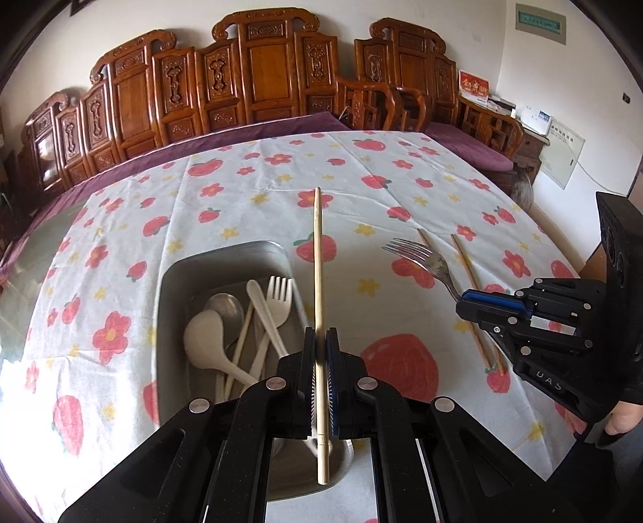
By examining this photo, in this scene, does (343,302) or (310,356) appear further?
(343,302)

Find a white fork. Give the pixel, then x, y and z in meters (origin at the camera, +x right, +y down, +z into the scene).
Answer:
(279, 298), at (-0.039, 0.023, 0.234)

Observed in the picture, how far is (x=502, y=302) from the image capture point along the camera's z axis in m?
0.146

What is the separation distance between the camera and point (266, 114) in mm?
998

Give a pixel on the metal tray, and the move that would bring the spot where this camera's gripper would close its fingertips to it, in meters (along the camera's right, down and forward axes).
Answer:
(169,282), offset (-0.142, -0.027, 0.070)

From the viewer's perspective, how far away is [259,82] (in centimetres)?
88.9

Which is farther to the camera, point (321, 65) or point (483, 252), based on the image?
point (321, 65)

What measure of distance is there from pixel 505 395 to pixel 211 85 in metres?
1.395

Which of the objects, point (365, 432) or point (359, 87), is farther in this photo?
point (359, 87)

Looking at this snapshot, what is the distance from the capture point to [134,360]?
0.193m

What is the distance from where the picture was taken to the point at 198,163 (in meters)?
0.470

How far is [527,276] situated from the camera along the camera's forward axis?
0.907ft

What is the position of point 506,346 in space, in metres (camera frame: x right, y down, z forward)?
(0.121, 0.047, 0.122)

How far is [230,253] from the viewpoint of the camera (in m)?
0.225

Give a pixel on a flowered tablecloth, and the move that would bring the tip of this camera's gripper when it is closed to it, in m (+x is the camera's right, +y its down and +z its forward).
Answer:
[241,193], offset (-0.130, -0.166, 0.246)

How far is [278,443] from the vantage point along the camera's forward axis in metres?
0.160

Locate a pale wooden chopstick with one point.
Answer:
[318, 274]

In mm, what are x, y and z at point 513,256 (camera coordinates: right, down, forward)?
(305, -27, 303)

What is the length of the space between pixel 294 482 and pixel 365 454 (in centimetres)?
6.1

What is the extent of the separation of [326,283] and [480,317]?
16.0cm

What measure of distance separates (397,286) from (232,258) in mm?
175
